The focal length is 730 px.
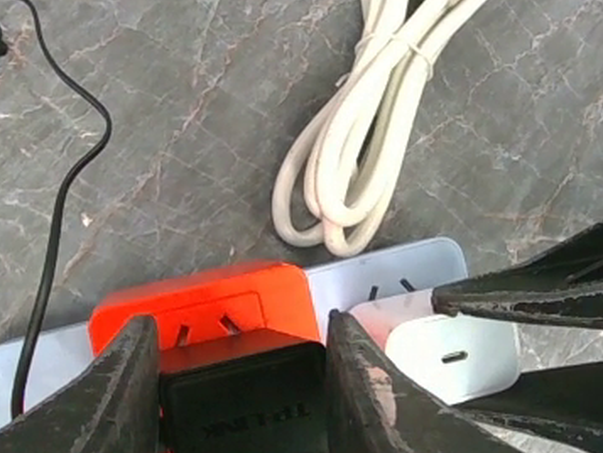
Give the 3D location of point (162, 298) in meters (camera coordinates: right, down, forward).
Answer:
(-0.036, 0.018, 0.186)

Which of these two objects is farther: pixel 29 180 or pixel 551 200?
pixel 551 200

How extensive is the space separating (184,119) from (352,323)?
0.163 meters

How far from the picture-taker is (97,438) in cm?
8.5

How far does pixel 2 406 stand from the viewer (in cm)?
23.2

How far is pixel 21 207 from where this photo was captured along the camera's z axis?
0.860 ft

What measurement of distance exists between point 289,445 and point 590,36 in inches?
10.24

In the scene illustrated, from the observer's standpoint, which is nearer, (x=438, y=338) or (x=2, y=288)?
(x=438, y=338)

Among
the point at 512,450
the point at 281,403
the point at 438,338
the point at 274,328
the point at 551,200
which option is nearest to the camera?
the point at 512,450

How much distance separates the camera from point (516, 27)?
1.046 ft

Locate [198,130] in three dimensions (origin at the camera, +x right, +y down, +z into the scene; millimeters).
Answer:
(-40, -37, 281)

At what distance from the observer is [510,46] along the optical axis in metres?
0.318

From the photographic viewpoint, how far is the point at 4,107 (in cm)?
26.1

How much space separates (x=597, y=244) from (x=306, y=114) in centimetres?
12.6

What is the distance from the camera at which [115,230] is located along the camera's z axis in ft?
0.890

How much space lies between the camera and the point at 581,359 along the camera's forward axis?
0.324 m

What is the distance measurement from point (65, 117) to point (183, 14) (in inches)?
2.38

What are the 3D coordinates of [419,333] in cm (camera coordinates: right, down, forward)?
(3.4, 3.1, 21.3)

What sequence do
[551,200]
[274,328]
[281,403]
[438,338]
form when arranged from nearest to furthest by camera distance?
[281,403] < [274,328] < [438,338] < [551,200]

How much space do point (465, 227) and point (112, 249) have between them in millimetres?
145

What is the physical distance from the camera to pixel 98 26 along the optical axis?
27.1 centimetres

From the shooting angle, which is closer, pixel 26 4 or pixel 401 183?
pixel 26 4

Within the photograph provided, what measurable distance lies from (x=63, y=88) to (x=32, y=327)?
8.8cm
